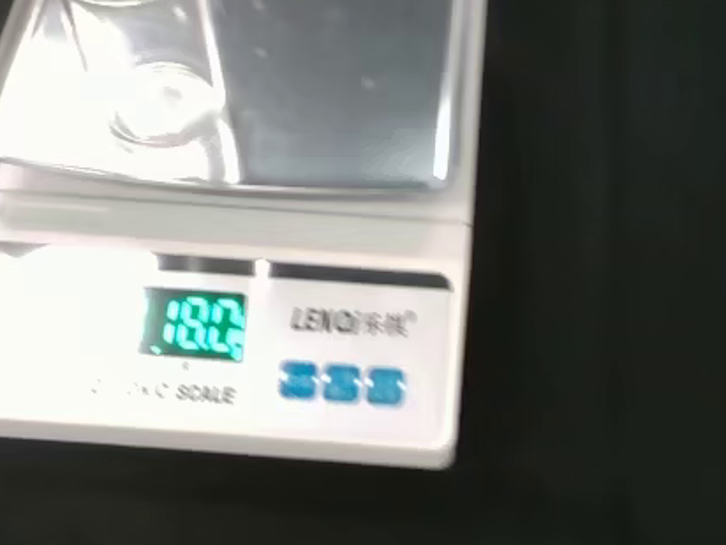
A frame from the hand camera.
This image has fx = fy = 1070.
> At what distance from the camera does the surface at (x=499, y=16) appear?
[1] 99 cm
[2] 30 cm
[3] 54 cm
3
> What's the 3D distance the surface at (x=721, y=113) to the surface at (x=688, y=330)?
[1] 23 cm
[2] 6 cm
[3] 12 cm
3
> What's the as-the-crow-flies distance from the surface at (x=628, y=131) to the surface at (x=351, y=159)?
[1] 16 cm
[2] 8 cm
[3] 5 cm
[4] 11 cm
1
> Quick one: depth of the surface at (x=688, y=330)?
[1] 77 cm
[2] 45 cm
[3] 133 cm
2
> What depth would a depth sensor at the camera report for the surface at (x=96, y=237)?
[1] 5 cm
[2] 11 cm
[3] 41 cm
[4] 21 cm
3
